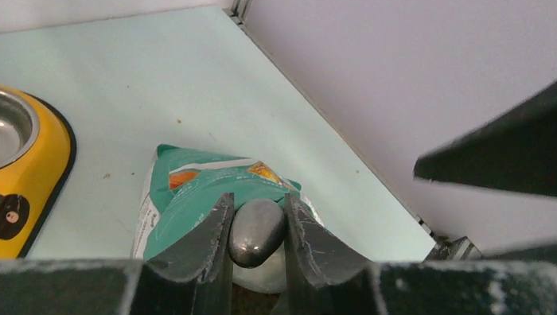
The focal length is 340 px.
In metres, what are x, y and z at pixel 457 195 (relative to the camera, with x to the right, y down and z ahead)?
(0.343, 0.073, 0.666)

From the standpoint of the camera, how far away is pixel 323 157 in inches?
25.80

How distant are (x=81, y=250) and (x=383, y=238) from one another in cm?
46.7

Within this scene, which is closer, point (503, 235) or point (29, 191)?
point (29, 191)

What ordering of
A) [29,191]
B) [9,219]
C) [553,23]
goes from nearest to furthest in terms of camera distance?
[9,219]
[29,191]
[553,23]

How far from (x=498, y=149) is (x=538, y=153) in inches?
0.67

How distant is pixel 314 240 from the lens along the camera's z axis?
94mm

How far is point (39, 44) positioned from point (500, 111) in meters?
0.76

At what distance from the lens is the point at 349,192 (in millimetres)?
633

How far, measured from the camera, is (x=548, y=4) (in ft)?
1.57

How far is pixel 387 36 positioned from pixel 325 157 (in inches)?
9.98

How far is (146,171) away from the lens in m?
0.50

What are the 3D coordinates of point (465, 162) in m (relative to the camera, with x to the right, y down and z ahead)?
(0.098, 0.003, 0.182)

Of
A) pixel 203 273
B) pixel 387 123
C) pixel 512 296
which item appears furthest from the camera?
pixel 387 123

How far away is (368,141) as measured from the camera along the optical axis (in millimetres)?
752

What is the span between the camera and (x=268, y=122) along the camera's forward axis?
2.143ft

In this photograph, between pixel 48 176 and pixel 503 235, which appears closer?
pixel 48 176

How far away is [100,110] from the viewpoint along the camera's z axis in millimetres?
523

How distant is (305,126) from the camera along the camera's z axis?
27.00 inches

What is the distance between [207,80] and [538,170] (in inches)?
22.38

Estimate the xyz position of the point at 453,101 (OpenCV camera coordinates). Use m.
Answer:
(0.305, -0.098, 0.607)

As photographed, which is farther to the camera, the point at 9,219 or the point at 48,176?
the point at 48,176

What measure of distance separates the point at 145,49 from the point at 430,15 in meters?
0.51
